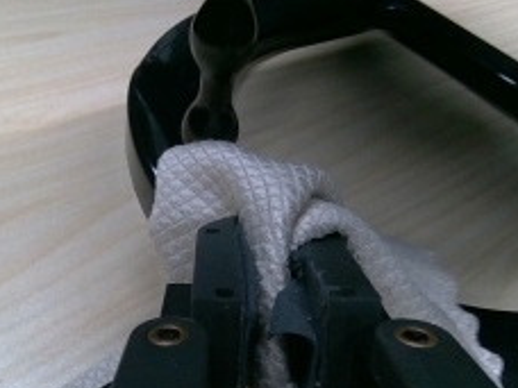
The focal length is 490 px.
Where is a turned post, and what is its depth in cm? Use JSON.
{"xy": [223, 41], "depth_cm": 12.7}
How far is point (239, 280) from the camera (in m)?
0.082
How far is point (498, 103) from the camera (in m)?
0.263
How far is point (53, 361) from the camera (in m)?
0.141
